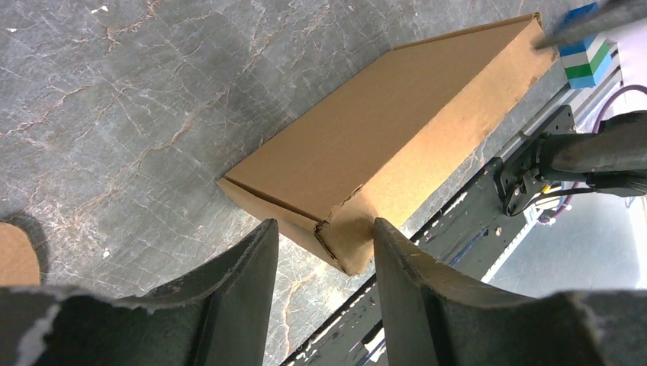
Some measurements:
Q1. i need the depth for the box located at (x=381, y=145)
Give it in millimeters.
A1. 166 mm

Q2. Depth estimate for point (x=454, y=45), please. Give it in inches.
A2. 9.1 in

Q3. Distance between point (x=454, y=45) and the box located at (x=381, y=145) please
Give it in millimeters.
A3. 120 mm

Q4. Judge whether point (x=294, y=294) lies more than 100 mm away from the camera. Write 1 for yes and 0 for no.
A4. 1

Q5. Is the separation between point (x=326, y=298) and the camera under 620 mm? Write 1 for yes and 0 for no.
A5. 1

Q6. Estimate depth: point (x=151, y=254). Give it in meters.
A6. 0.222 m

